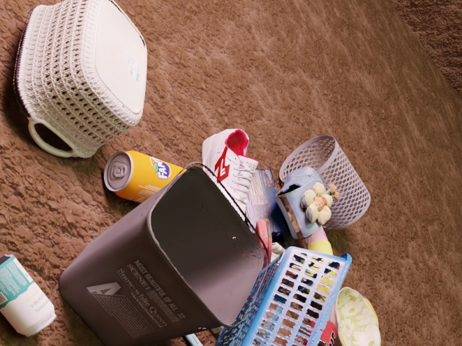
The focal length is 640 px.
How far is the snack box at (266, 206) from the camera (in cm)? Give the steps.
Opposite edges: (257, 168), (274, 236)
True size across the view ≈ 14.8 cm
Size in pixels = √((274 − 257)² + (236 − 168)²) = 70 px
Distance = focal length × true size / size in pixels = 640 × 14.8 / 70 = 135.3 cm
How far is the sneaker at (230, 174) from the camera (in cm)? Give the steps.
Opposite edges: (202, 142), (247, 202)
True size across the view ≈ 15.0 cm
Size in pixels = √((247 − 202)² + (202 − 142)²) = 75 px
Distance = focal length × true size / size in pixels = 640 × 15.0 / 75 = 128.0 cm
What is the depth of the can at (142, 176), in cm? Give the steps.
Opposite edges: (108, 159), (171, 180)
True size across the view ≈ 11.2 cm
Size in pixels = √((171 − 108)² + (180 − 159)²) = 66 px
Distance = focal length × true size / size in pixels = 640 × 11.2 / 66 = 108.6 cm
